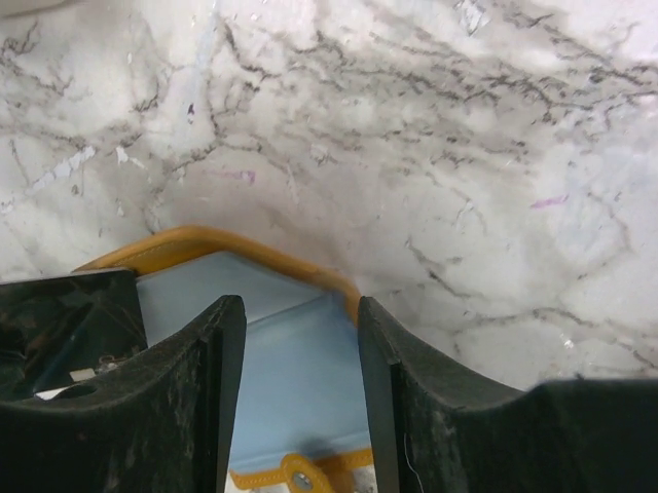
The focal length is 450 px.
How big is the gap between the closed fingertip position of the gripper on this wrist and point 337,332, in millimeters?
37

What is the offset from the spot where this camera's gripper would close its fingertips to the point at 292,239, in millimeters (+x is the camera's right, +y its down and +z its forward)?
(-5, -23, 36)

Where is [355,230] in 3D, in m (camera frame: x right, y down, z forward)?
(0.010, -0.006, 0.174)

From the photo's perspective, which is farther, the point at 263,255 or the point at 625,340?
the point at 263,255

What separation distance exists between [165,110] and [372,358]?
147 millimetres

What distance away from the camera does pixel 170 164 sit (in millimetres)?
198

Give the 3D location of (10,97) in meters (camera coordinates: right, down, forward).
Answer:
(-0.166, -0.078, 0.226)

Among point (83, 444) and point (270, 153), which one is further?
point (270, 153)

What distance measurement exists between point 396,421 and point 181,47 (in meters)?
0.171

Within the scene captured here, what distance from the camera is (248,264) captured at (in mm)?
184

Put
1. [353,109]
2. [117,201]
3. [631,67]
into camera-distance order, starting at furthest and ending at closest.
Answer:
[117,201]
[353,109]
[631,67]

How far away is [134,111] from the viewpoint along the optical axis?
199 millimetres

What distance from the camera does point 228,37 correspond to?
17.5 cm

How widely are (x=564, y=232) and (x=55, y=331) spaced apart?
0.177 metres

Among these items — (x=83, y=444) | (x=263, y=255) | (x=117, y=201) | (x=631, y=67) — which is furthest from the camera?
(x=117, y=201)

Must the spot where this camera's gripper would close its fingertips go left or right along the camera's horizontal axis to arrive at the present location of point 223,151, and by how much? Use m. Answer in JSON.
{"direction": "left", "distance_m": 0.035}

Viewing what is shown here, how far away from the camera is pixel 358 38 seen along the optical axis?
0.518 ft

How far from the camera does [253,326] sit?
0.187 m

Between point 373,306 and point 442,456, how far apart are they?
0.250 feet

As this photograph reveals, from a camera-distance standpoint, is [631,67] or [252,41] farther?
[252,41]

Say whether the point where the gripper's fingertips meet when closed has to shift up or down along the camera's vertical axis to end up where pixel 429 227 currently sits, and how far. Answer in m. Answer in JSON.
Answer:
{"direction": "up", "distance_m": 0.027}

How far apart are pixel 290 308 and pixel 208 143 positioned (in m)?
0.079

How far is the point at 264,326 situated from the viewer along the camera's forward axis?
0.186 metres

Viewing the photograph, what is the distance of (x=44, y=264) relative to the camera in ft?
0.803

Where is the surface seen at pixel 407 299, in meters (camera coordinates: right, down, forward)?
(0.030, 0.020, 0.172)

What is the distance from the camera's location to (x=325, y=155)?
0.172 metres

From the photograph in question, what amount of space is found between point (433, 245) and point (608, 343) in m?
0.066
